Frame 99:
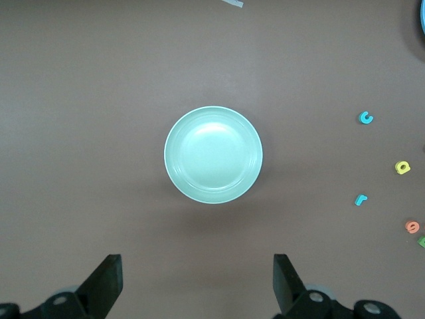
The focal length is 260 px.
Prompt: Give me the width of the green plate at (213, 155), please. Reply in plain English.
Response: Probably around 0.199 m.

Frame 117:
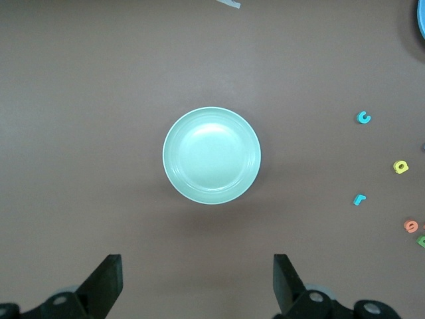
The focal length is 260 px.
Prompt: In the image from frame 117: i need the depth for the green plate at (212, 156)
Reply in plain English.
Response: The green plate at (212, 156) sits about 0.534 m away.

